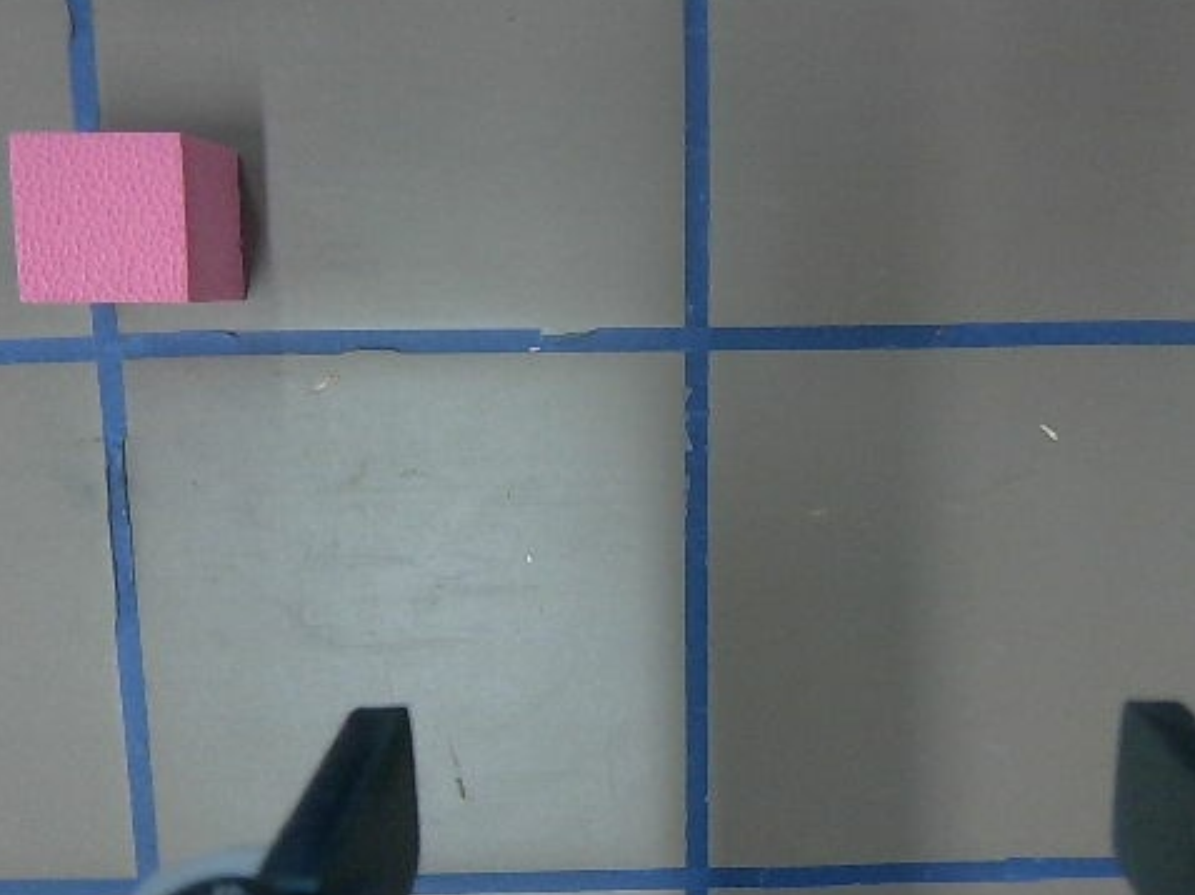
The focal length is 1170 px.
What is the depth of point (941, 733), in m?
0.51
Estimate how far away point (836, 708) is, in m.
0.51
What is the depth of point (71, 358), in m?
0.48
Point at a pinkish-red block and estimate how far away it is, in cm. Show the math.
Pixel: (123, 213)
Edges: (127, 133), (127, 301)
Size in the image = 301 - 133 = 168 px
Physical size ~ 5.8 cm
Distance = focal length * physical size / size in the image = 1170 * 5.8 / 168 = 40.4 cm
